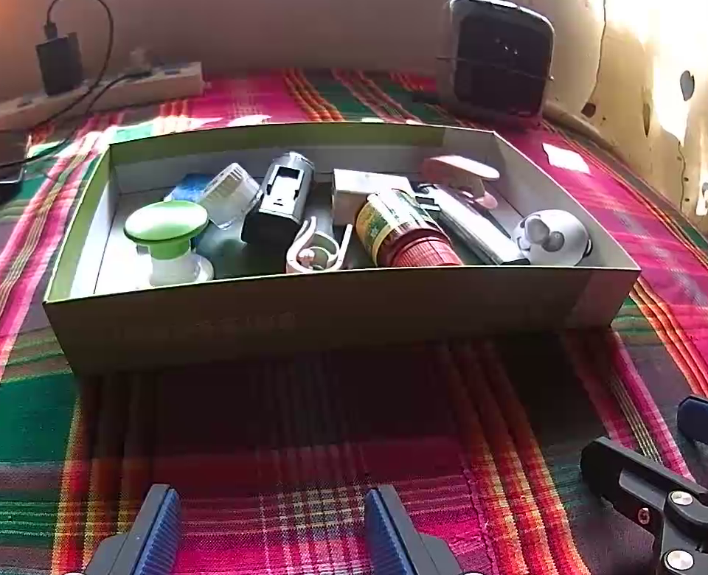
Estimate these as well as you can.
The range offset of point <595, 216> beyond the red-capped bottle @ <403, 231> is 13.0cm.
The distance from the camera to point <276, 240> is 20.2cm.
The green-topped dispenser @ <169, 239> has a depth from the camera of 15.6cm.
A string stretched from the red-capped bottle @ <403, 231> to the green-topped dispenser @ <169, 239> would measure 8.8cm.
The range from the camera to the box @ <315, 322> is 15.2cm.
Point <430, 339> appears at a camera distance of 17.4cm.
